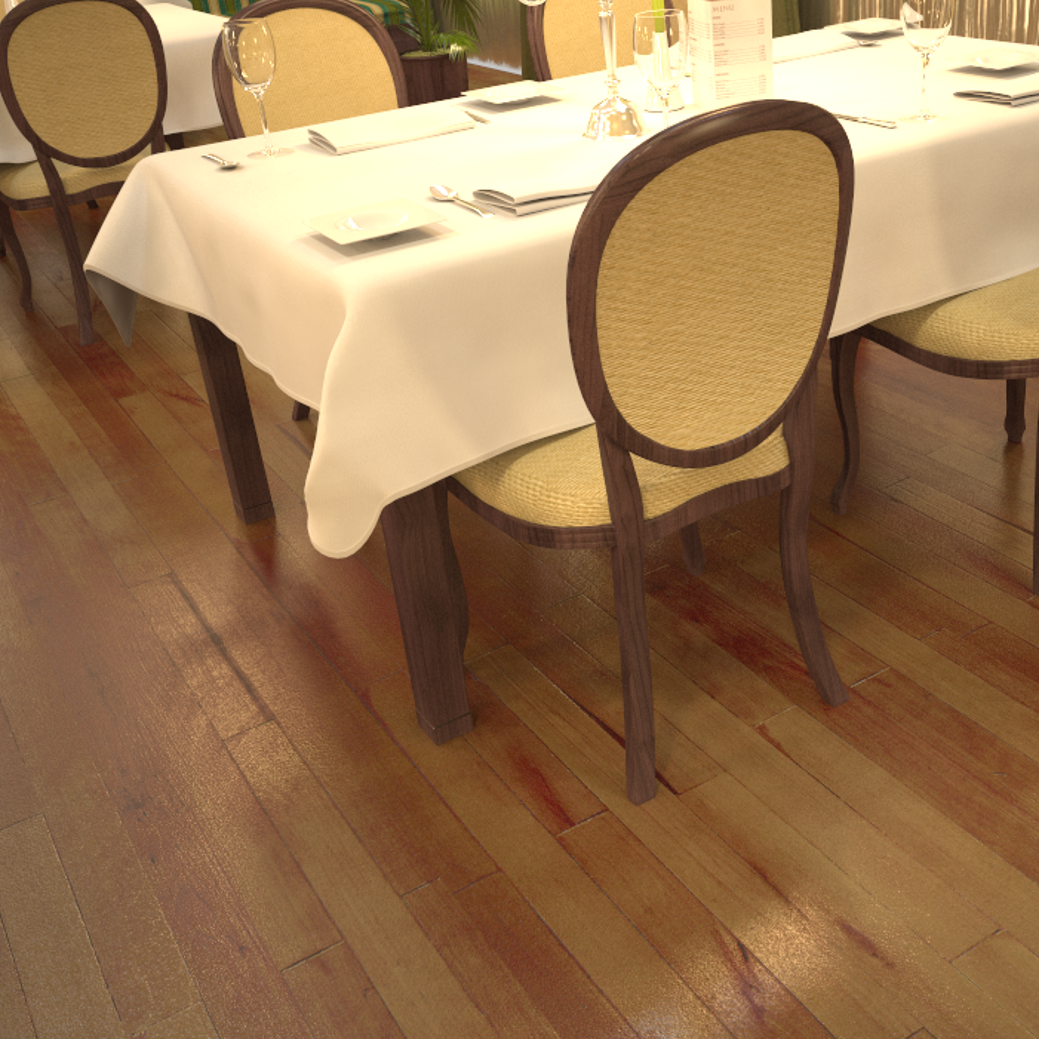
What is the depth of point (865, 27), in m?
3.048
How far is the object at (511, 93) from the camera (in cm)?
263.2
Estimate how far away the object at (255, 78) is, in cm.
231.6
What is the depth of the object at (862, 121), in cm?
227.2
